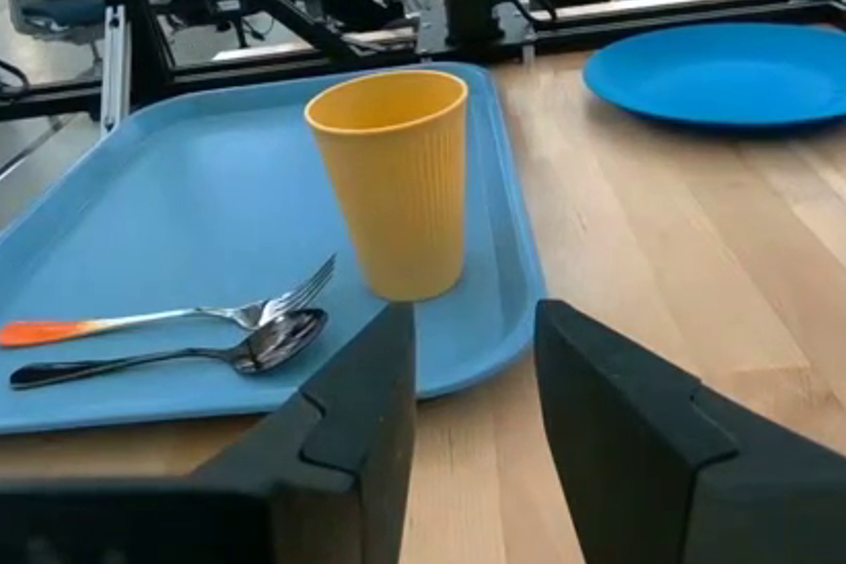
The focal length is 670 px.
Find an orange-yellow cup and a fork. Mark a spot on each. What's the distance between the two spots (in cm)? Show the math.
Orange-yellow cup: at (414, 245), depth: about 34.2 cm
Fork: at (250, 315), depth: about 35.3 cm
Difference across the image: about 9.5 cm
Depth difference = 35.3 - 34.2 = 1.1 cm
Total distance = sqrt(difference across the image^2 + depth difference^2) = sqrt(9.5^2 + 1.1^2) = 9.6 cm
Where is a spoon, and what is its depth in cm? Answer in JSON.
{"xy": [291, 332], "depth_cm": 32.8}
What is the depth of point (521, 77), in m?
0.66
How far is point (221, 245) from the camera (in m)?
0.44
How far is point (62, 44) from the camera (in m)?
3.07
